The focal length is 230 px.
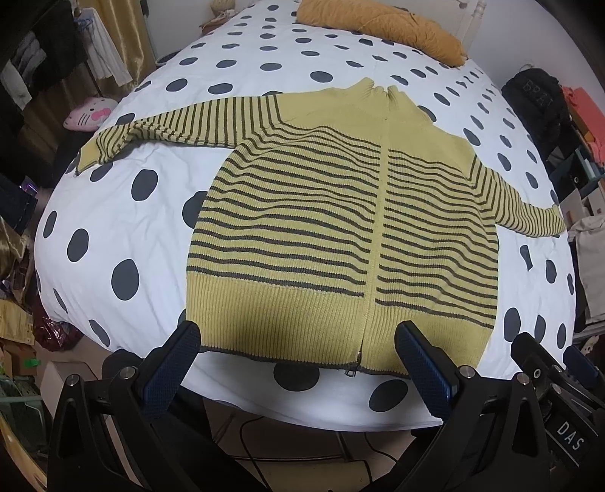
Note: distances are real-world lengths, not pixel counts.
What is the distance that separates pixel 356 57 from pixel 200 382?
96.6cm

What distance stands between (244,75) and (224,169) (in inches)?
14.56

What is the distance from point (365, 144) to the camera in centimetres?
40.0

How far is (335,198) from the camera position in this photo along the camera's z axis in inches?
13.83

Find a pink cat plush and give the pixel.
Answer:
(88, 115)

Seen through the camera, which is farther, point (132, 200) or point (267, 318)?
point (132, 200)

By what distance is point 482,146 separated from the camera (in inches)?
17.97

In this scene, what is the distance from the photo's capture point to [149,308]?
288mm

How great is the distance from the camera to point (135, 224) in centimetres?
32.4

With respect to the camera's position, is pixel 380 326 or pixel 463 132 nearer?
pixel 380 326

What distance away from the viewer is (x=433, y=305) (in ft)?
0.99

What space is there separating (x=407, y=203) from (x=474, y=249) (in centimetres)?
15.3

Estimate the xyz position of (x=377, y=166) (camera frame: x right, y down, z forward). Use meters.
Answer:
(0.141, -0.156, 0.383)

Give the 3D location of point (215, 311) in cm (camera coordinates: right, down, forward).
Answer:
(-10.9, 7.6, 28.9)

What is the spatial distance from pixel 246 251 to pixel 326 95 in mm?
407

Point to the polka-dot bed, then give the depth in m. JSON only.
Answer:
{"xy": [113, 211], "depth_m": 0.325}

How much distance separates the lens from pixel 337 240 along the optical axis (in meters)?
0.33

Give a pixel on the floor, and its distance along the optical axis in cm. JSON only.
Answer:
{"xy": [302, 446], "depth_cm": 49.2}

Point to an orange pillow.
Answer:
(382, 27)

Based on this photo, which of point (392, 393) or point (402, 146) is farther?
point (402, 146)

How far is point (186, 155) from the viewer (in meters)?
0.38
